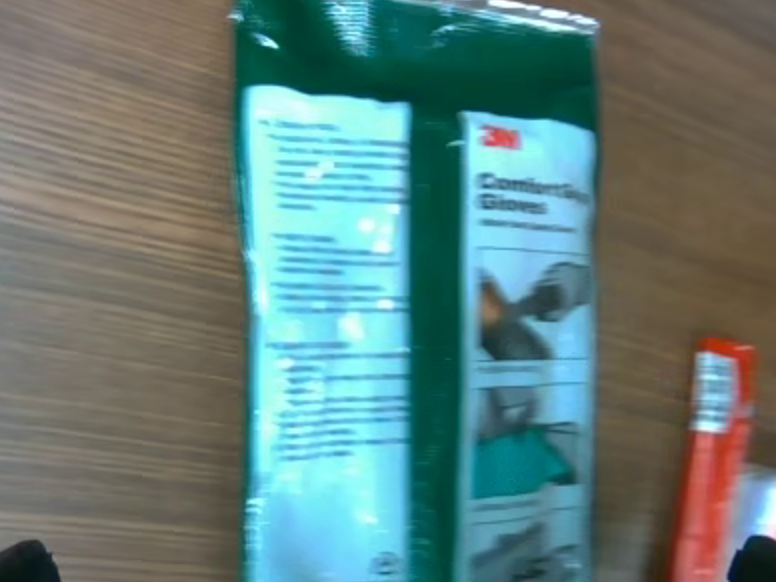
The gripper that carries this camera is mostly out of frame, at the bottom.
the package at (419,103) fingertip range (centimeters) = 17.1
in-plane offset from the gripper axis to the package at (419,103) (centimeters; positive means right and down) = [0.7, -5.0]
